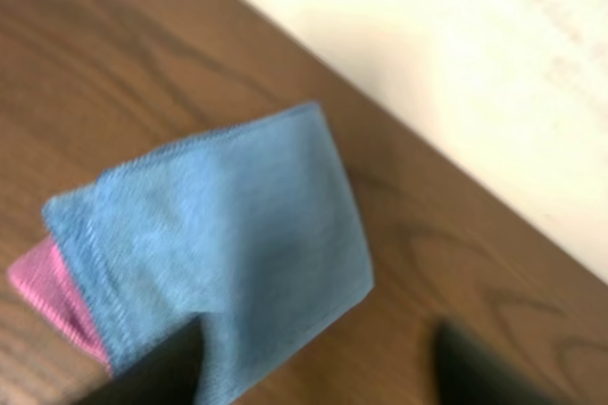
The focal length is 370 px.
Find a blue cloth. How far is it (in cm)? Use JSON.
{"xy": [224, 236], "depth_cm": 18.8}
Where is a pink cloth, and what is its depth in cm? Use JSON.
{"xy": [47, 284], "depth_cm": 17.8}
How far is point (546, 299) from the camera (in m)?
0.376
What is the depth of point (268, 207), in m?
0.200
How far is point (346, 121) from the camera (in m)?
0.343
